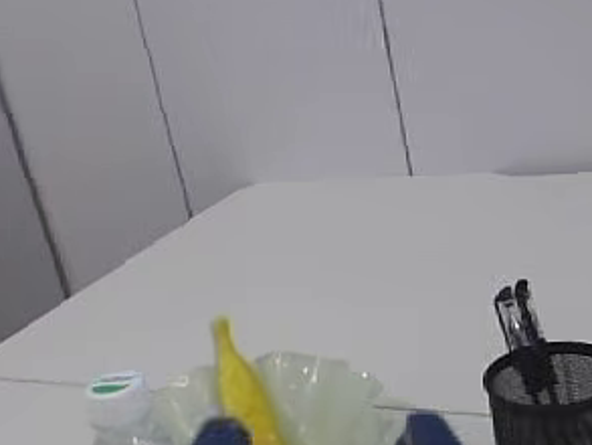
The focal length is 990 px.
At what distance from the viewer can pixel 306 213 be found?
1.37 meters

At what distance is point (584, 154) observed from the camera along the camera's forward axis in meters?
1.28

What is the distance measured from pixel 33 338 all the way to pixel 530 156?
0.68 m

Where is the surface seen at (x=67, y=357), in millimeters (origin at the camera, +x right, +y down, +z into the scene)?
(-244, 144, 1067)

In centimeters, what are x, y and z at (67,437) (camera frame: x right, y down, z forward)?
(-20.3, 19.1, 88.6)

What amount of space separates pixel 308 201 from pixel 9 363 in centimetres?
51.1

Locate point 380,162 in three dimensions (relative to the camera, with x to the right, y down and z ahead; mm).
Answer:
(125, -88, 1457)

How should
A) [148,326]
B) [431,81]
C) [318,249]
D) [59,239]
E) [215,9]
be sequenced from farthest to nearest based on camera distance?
1. [59,239]
2. [215,9]
3. [431,81]
4. [318,249]
5. [148,326]

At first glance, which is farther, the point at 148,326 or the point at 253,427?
the point at 148,326

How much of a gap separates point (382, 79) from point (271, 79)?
0.19m

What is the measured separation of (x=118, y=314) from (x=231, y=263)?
0.525ft

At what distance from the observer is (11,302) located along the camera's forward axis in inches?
71.68

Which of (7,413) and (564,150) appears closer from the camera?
(7,413)

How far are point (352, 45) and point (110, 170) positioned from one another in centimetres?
55.4

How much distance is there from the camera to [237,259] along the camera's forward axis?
4.094ft

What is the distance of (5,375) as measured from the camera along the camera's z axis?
106.0 cm

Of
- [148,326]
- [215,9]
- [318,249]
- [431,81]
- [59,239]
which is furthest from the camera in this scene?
[59,239]

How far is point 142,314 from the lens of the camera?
1.14m

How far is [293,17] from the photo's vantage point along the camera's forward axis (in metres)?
1.44

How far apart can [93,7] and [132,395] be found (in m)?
1.21

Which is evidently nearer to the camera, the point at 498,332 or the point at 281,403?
the point at 281,403

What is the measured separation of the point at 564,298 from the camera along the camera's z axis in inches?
36.55

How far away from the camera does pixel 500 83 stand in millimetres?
1311
